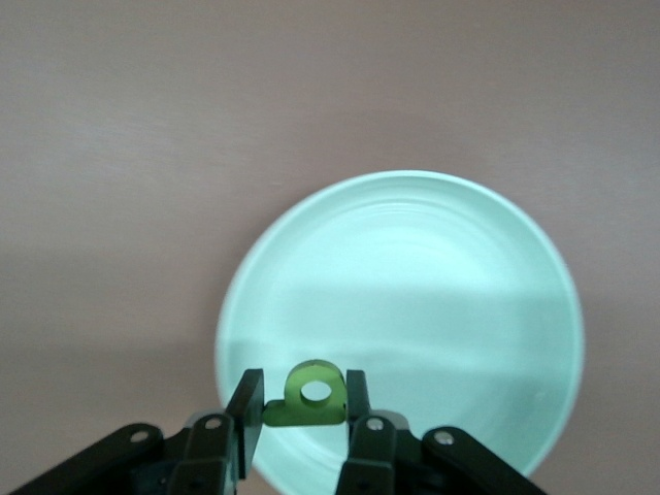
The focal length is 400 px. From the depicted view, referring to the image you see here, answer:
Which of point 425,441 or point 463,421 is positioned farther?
point 463,421

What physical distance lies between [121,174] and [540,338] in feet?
0.855

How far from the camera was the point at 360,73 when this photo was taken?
0.760ft

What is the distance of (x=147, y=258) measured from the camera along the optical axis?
9.07 inches

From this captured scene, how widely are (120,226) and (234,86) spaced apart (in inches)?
4.10

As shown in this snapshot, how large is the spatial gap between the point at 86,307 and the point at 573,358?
11.05 inches

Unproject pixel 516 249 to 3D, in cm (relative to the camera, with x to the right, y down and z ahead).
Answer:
(10.4, 0.0, 22.5)

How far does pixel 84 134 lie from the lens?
0.224 metres

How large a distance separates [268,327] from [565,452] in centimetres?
20.5

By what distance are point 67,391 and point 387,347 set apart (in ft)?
0.622

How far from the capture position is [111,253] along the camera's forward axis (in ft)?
0.752

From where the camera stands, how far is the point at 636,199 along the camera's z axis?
0.807ft

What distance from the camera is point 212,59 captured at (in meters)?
0.226

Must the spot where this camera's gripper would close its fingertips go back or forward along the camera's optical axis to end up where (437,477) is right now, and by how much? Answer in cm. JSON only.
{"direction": "back", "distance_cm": 6.1}

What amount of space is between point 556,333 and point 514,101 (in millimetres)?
139

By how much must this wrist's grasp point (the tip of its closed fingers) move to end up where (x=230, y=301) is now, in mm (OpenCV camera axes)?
(-42, -33, 42)

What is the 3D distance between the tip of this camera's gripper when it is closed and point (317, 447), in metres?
0.090

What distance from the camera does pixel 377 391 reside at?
0.237 m

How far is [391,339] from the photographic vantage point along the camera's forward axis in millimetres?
235

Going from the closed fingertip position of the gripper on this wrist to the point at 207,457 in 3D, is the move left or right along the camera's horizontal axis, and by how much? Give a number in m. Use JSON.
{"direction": "left", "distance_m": 0.021}

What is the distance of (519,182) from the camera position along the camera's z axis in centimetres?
24.1

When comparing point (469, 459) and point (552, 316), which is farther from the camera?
point (552, 316)

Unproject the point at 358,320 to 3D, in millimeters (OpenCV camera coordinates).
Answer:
(15, 41, 233)

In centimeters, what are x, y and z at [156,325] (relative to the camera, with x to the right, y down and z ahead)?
(-10.3, 4.5, 23.3)

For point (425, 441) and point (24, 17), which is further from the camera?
point (24, 17)
